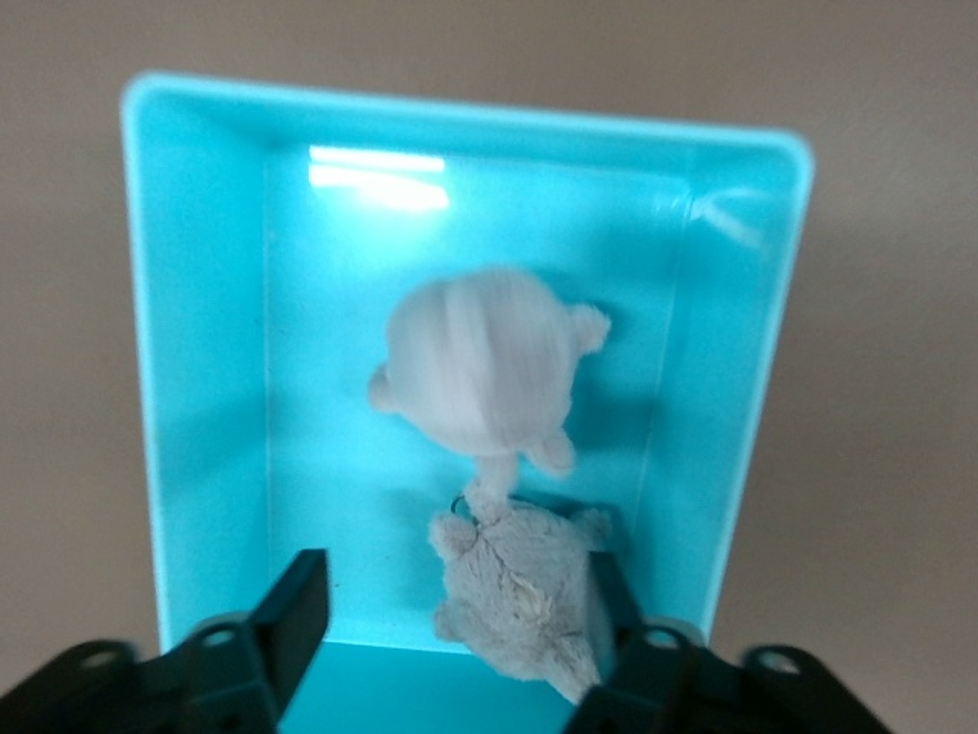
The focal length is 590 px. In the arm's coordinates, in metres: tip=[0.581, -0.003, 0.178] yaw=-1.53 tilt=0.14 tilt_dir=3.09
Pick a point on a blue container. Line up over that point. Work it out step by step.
Blue container: at (291, 210)
Spot straight below the gripper: (479, 413)
Offset right in the picture ≈ -0.095 m
Offset up in the picture ≈ 0.114 m
Picture right, in the arm's axes = (cos(yaw), sin(yaw)) = (cos(-1.53), sin(-1.53)) = (0.041, -0.999)
Picture up, in the arm's axes = (-sin(yaw), cos(yaw)) = (0.999, 0.041)
Move = offset right × picture right + offset up × picture up = -0.095 × (0.041, -0.999) + 0.114 × (0.999, 0.041) = (0.110, 0.100) m
New position = tip + move = (0.581, -0.003) + (0.110, 0.100) = (0.691, 0.097) m
Distance to move = √(0.110² + 0.100²) = 0.149 m
Lined up already (within 0.02 m)? 0.149 ≥ 0.02, so no
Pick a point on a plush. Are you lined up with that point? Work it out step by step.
Plush: at (486, 347)
Spot straight below the gripper: (479, 413)
Offset right in the picture ≈ 0.007 m
Offset up in the picture ≈ 0.055 m
Picture right, in the arm's axes = (cos(yaw), sin(yaw)) = (cos(-1.53), sin(-1.53)) = (0.041, -0.999)
Picture up, in the arm's axes = (-sin(yaw), cos(yaw)) = (0.999, 0.041)
Move = offset right × picture right + offset up × picture up = 0.007 × (0.041, -0.999) + 0.055 × (0.999, 0.041) = (0.055, -0.005) m
New position = tip + move = (0.581, -0.003) + (0.055, -0.005) = (0.636, -0.008) m
Distance to move = √(0.055² + (-0.005)²) = 0.055 m
Lined up (within 0.02 m)? 0.055 ≥ 0.02, so no
